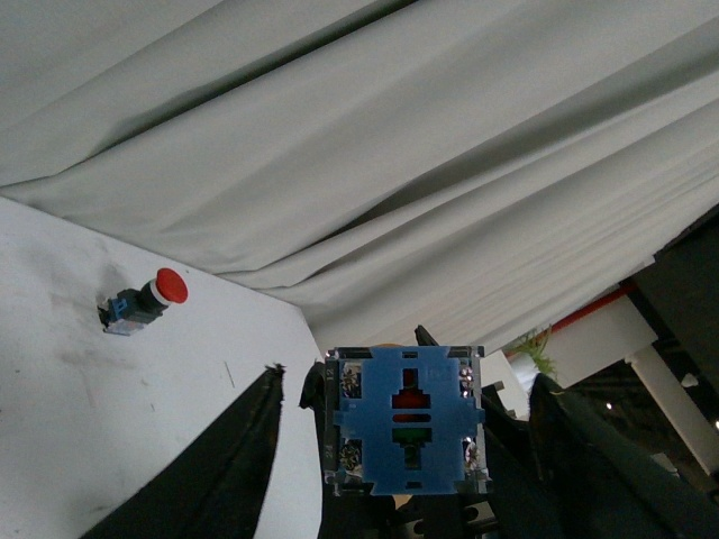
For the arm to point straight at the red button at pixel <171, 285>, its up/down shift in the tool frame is 5.8 in down.
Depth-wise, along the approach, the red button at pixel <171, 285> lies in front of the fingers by 11.0 in.
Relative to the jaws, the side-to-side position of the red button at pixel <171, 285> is 7.3 in to the left.
